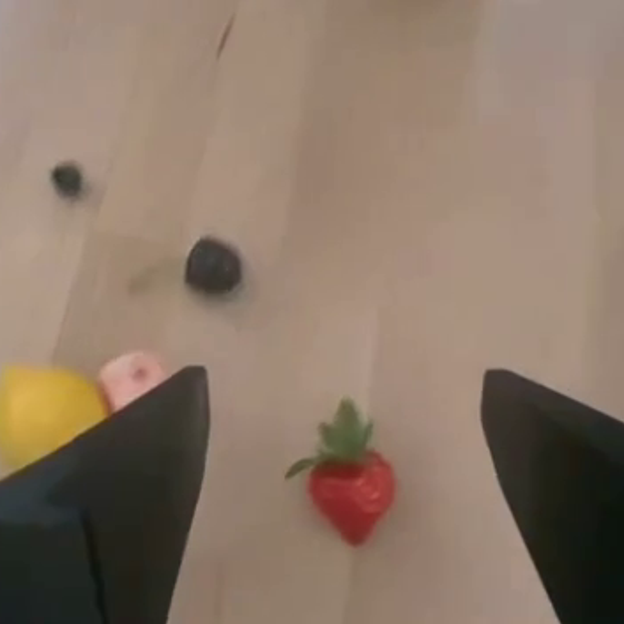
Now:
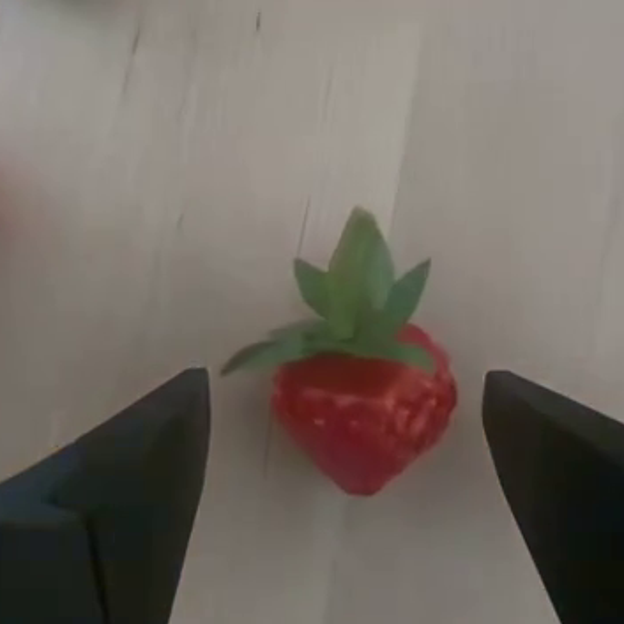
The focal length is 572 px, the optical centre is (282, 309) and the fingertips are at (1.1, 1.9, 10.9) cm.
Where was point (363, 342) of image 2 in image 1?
[348, 457]
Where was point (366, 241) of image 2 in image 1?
[349, 411]
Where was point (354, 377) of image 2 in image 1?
[344, 474]
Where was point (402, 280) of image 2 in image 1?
[364, 429]
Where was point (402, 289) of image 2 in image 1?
[364, 433]
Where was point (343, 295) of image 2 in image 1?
[339, 437]
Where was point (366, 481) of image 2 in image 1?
[353, 529]
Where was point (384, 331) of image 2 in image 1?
[358, 452]
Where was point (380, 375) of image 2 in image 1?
[357, 472]
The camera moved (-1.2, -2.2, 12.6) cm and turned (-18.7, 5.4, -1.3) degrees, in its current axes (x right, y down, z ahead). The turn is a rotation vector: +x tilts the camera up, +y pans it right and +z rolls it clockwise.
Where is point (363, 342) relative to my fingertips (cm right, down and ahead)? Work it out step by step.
Match in image 1: (348, 457)
Lens distortion: small
Without the rotation = (348, 457) rotated by (18.7, -5.4, 1.3) degrees = (291, 267)
Shift in y = 267 - 342 = -75 px
Pixels from centre = 267 - 309 = -42 px
Depth = (focal length × move down - pixels from centre × move ahead) / shift = (572 × (-2.2) - (-42) × 12.6) / (-75) = (-1258.4 - (-529.2)) / (-75) = -729.2 / (-75) = 9.7 cm
Right of the camera = (x - centre x) × depth / focal length = (363 - 282) × 9.7 / 572 = 1.4 cm
Down from the camera = (y - centre y) × depth / focal length = (342 - 309) × 9.7 / 572 = 0.6 cm
Offset = (right, down, depth) - fingertips = (1.4, 0.6, 9.7) - (1.1, 1.9, 10.9) = (0.3, -1.3, -1.2) cm
Would closing now pinch that exact spot? maybe
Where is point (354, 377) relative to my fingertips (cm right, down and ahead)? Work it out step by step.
Match in image 1: (344, 474)
Lens distortion: small
Without the rotation = (344, 474) rotated by (18.7, -5.4, 1.3) degrees = (287, 283)
Shift in y = 283 - 377 = -94 px
Pixels from centre = 283 - 309 = -26 px
Depth = (focal length × move down - pixels from centre × move ahead) / shift = (572 × (-2.2) - (-26) × 12.6) / (-94) = (-1258.4 - (-327.6)) / (-94) = -930.8 / (-94) = 9.9 cm
Right of the camera = (x - centre x) × depth / focal length = (354 - 282) × 9.9 / 572 = 1.2 cm
Down from the camera = (y - centre y) × depth / focal length = (377 - 309) × 9.9 / 572 = 1.2 cm
Offset = (right, down, depth) - fingertips = (1.2, 1.2, 9.9) - (1.1, 1.9, 10.9) = (0.1, -0.7, -1.0) cm
Would closing now pinch that exact spot? yes
